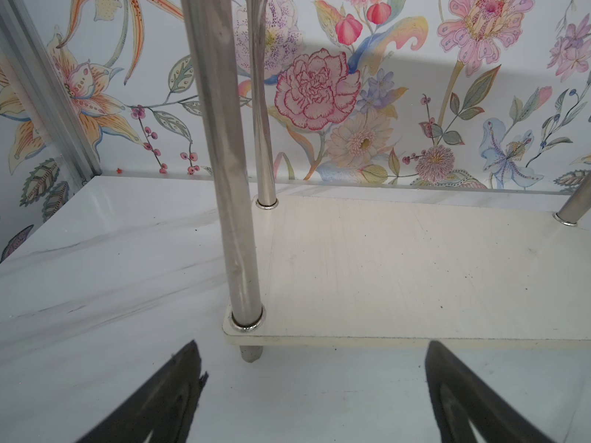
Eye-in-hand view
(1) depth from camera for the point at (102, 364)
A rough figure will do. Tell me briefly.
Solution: Roughly 26 centimetres from the viewpoint.
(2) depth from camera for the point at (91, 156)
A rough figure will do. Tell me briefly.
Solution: Roughly 51 centimetres from the viewpoint.
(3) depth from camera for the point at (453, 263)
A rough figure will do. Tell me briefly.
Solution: Roughly 28 centimetres from the viewpoint.
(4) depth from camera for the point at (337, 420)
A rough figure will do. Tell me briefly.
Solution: Roughly 23 centimetres from the viewpoint.
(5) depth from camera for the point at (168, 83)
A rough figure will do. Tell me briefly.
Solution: Roughly 45 centimetres from the viewpoint.
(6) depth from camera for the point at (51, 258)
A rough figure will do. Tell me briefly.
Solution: Roughly 35 centimetres from the viewpoint.
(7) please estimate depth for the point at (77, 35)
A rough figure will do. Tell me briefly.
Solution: 40 centimetres or so.
